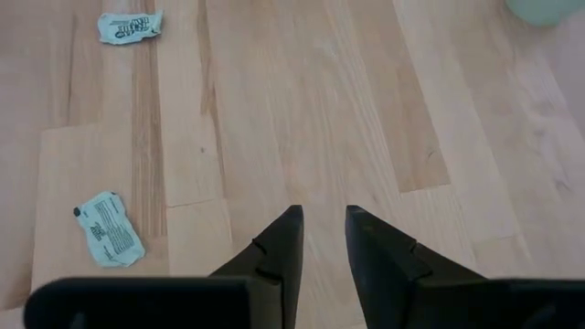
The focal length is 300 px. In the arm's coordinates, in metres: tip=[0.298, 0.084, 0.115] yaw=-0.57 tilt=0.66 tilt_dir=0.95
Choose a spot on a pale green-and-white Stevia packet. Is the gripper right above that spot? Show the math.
Pale green-and-white Stevia packet: at (116, 249)
Spot straight below the gripper: (301, 237)
Offset right in the image ≈ -0.134 m
Offset up in the image ≈ -0.010 m
Image right, in the arm's axes = (cos(yaw), sin(yaw)) = (cos(-0.57), sin(-0.57)) = (0.842, -0.540)
Image up, in the arm's axes = (-sin(yaw), cos(yaw)) = (0.540, 0.842)
Move = offset right × image right + offset up × image up = -0.134 × (0.842, -0.540) + (-0.010) × (0.540, 0.842) = (-0.118, 0.064) m
New position = tip + move = (0.298, 0.084) + (-0.118, 0.064) = (0.180, 0.148) m
Length of the move = √((-0.118)² + 0.064²) = 0.134 m
Lined up (within 0.02 m)? 0.134 ≥ 0.02, so no
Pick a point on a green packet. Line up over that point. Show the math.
Green packet: at (124, 27)
Spot straight below the gripper: (301, 237)
Offset right in the image ≈ -0.157 m
Offset up in the image ≈ 0.182 m
Image right, in the arm's axes = (cos(yaw), sin(yaw)) = (cos(-0.57), sin(-0.57)) = (0.842, -0.540)
Image up, in the arm's axes = (-sin(yaw), cos(yaw)) = (0.540, 0.842)
Move = offset right × image right + offset up × image up = -0.157 × (0.842, -0.540) + 0.182 × (0.540, 0.842) = (-0.034, 0.238) m
New position = tip + move = (0.298, 0.084) + (-0.034, 0.238) = (0.264, 0.322) m
Length of the move = √((-0.034)² + 0.238²) = 0.240 m
Lined up before moving (within 0.02 m)? 0.240 ≥ 0.02, so no
